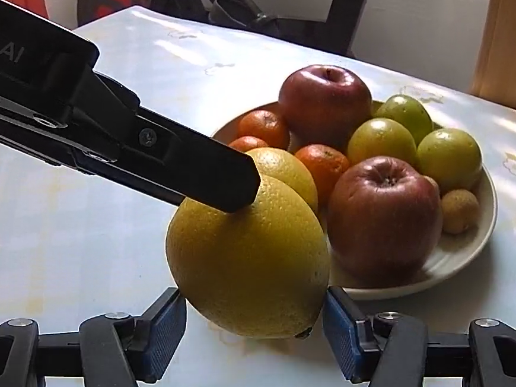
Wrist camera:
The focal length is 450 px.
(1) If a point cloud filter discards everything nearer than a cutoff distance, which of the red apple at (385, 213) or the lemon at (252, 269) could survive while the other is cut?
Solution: the red apple
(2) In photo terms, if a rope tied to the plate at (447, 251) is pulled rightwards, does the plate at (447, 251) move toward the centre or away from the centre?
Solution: away from the centre
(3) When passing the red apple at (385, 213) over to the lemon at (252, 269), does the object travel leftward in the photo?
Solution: yes
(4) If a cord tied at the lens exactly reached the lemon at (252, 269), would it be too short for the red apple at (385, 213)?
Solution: yes
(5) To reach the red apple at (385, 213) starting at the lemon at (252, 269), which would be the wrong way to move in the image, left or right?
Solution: left
